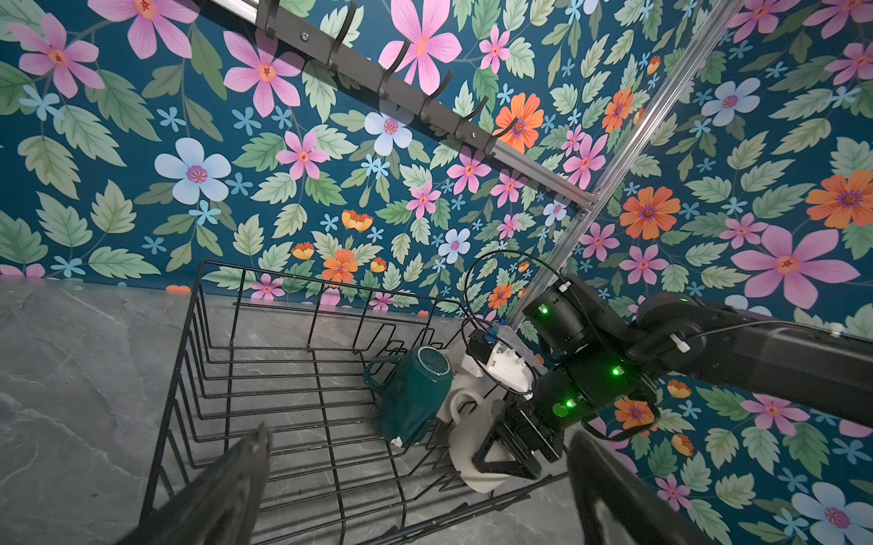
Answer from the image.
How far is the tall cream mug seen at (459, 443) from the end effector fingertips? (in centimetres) My estimate: 35.1 centimetres.
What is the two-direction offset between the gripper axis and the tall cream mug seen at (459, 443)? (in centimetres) You'd move 5.8 centimetres to the right and 27.9 centimetres down.
